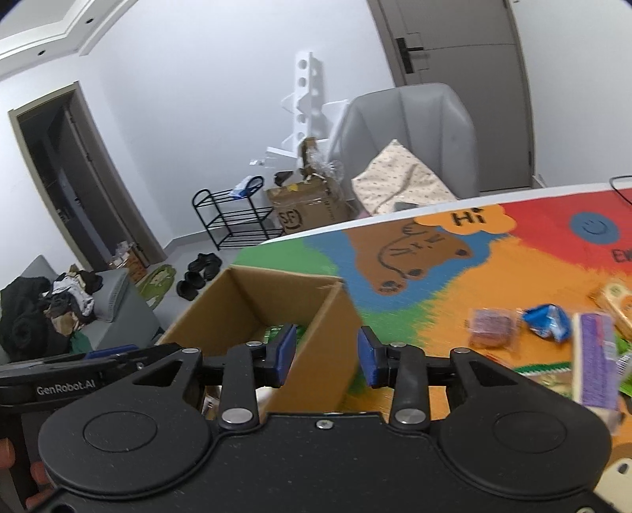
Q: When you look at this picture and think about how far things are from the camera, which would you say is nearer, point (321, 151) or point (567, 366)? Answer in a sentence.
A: Looking at point (321, 151) and point (567, 366), what sits nearer the lens is point (567, 366).
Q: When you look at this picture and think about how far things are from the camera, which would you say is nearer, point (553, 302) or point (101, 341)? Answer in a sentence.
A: Looking at point (553, 302) and point (101, 341), what sits nearer the lens is point (553, 302).
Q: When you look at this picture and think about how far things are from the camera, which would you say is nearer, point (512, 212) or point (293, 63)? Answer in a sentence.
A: Looking at point (512, 212) and point (293, 63), what sits nearer the lens is point (512, 212).
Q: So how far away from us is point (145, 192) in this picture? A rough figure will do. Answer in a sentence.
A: Along the camera's viewing axis, point (145, 192) is 2435mm out.
